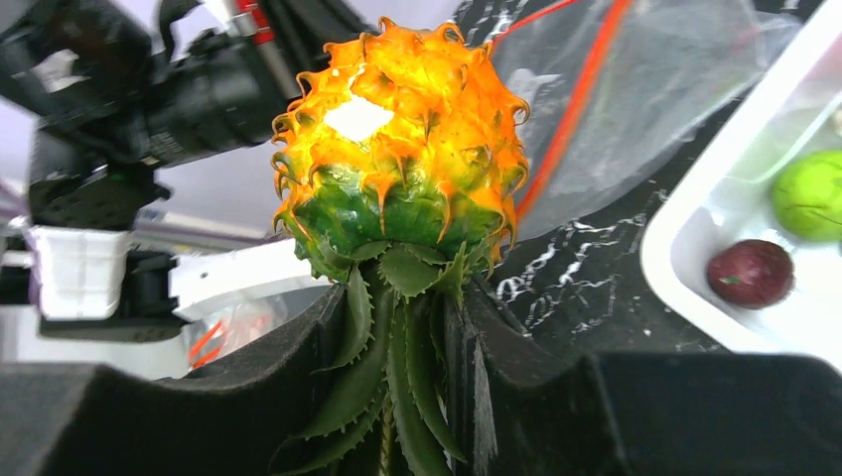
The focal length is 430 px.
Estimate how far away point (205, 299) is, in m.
0.462
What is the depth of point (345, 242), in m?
0.131
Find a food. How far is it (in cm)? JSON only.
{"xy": [750, 270], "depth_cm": 32.0}
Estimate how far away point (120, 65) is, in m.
0.203
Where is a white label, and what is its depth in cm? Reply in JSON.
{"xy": [54, 71], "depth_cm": 19.3}
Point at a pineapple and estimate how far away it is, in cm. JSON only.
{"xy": [401, 166], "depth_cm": 12.4}
